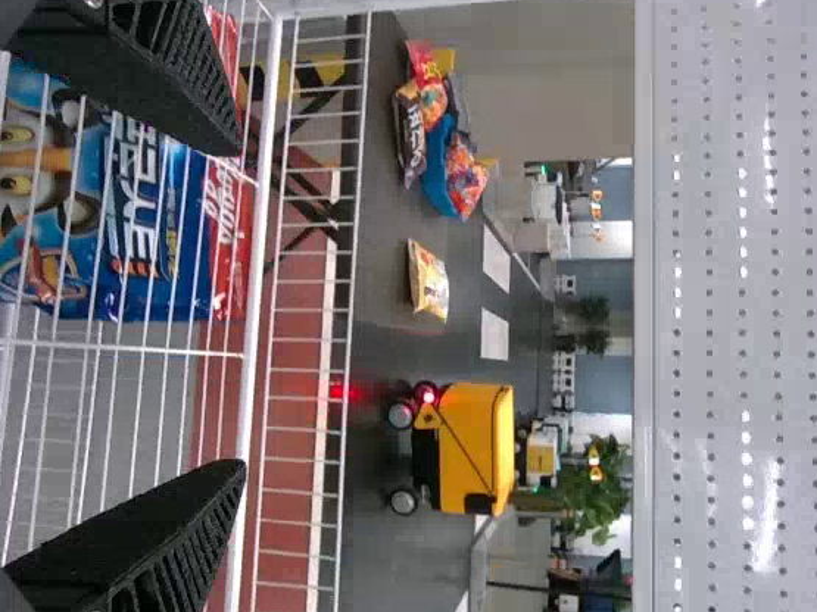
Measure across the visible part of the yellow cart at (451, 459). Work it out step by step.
Real size ≈ 74.3 cm
Endpoints: (451, 386), (451, 512)
Size in the image = 512 − 386 = 126 px
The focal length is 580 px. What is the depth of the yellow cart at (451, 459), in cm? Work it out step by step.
Distance = focal length × real size ÷ size in the image = 580 × 74.3 ÷ 126 = 342.0 cm
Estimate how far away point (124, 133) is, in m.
0.457
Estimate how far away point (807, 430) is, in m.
0.439
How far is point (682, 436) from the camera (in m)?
0.450
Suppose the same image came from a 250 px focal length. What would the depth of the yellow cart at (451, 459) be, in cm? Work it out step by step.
Distance = focal length × real size ÷ size in the image = 250 × 74.3 ÷ 126 = 147.4 cm
